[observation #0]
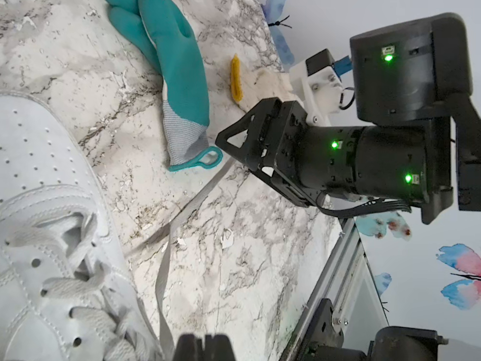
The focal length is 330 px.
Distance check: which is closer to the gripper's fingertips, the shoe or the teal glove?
The shoe.
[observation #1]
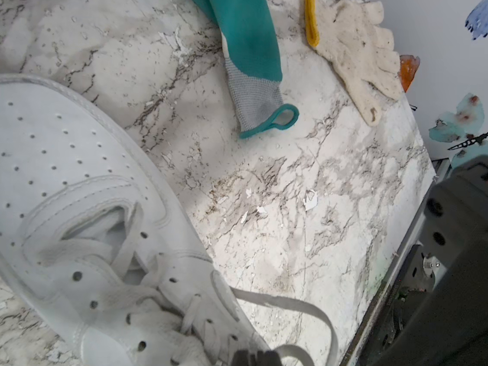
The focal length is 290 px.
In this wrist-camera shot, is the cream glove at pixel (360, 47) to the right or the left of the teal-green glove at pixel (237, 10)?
Right.
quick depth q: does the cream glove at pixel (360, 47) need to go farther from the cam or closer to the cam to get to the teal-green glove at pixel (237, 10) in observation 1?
Closer.
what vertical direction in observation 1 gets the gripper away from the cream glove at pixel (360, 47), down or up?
Down.
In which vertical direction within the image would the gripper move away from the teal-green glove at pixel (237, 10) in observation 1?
Down.
